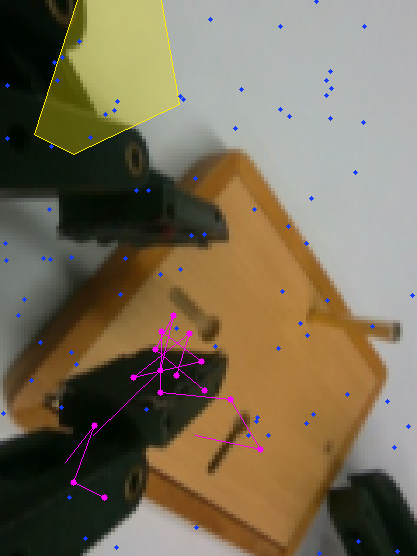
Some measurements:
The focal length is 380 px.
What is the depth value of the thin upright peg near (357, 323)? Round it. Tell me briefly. 17 cm or so.
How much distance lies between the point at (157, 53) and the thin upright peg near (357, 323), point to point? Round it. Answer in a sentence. I'd say 14 cm.
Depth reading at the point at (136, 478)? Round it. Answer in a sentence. Its depth is about 7 cm.
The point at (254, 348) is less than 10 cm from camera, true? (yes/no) no
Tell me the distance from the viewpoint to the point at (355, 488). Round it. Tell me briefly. Close to 20 cm.
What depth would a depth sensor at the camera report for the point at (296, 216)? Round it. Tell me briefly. Estimated at 20 cm.
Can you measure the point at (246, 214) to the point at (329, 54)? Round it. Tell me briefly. Just about 11 cm.
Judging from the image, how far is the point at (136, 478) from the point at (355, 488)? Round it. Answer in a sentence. That's roughly 18 cm.
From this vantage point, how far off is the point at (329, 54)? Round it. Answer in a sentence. It's about 19 cm away.
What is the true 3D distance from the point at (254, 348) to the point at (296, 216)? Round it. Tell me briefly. 7 cm or so.
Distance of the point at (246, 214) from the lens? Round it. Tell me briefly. 15 cm from the camera.
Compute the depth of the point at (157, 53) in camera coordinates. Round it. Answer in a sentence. It's roughly 14 cm from the lens.
